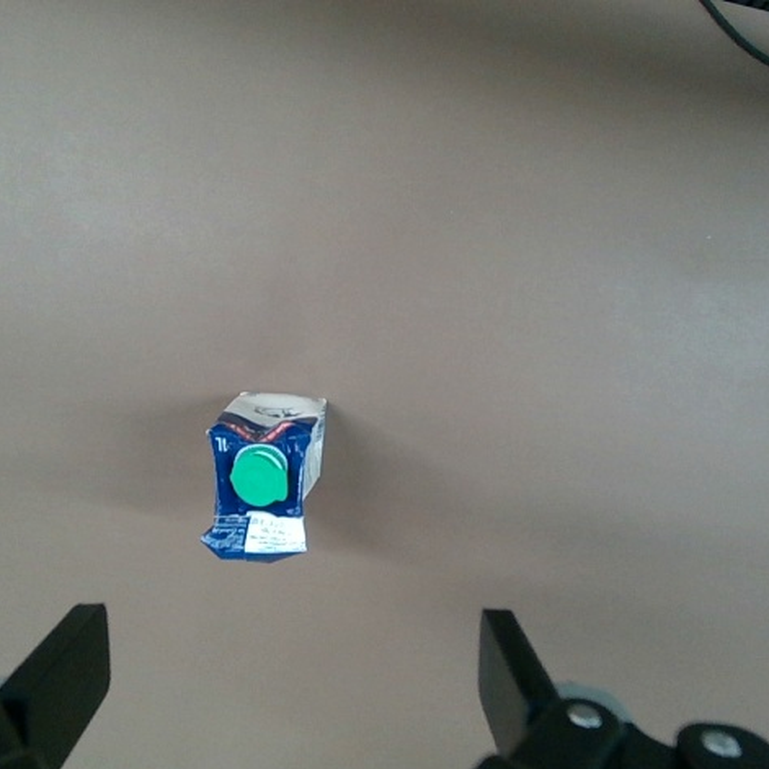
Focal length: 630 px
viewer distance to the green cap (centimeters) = 33.6
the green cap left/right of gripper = left
